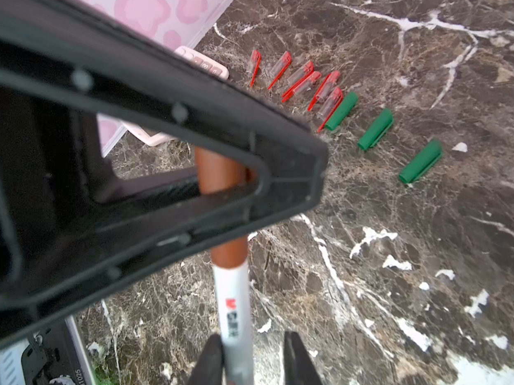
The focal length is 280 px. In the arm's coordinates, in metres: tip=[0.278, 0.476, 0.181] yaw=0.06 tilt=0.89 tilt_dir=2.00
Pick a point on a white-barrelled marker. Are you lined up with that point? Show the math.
White-barrelled marker: at (234, 316)
Where the gripper would land, going straight down: (248, 325)
Error right in the picture ≈ 0.003 m
Error up in the picture ≈ 0.005 m
Picture right, in the arm's axes = (cos(yaw), sin(yaw)) = (cos(0.06), sin(0.06)) = (0.998, 0.060)
Picture up, in the arm's axes = (-sin(yaw), cos(yaw)) = (-0.060, 0.998)
Move = error right × picture right + error up × picture up = 0.003 × (0.998, 0.060) + 0.005 × (-0.060, 0.998) = (0.003, 0.005) m
New position = tip + move = (0.278, 0.476) + (0.003, 0.005) = (0.281, 0.481) m
Length of the move = √(0.003² + 0.005²) = 0.006 m
Lined up (within 0.02 m)? 0.006 < 0.02, so yes
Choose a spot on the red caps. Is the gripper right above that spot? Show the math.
Red caps: at (304, 83)
Where the gripper would land, going straight down: (248, 325)
Error right in the picture ≈ -0.010 m, ignoring height (the point only appears right of the landing spot because of the viewpoint)
Error up in the picture ≈ 0.208 m
Picture right, in the arm's axes = (cos(yaw), sin(yaw)) = (cos(0.06), sin(0.06)) = (0.998, 0.060)
Picture up, in the arm's axes = (-sin(yaw), cos(yaw)) = (-0.060, 0.998)
Move = error right × picture right + error up × picture up = -0.010 × (0.998, 0.060) + 0.208 × (-0.060, 0.998) = (-0.022, 0.207) m
New position = tip + move = (0.278, 0.476) + (-0.022, 0.207) = (0.256, 0.683) m
Length of the move = √((-0.022)² + 0.207²) = 0.208 m
Lined up (within 0.02 m)? 0.208 ≥ 0.02, so no
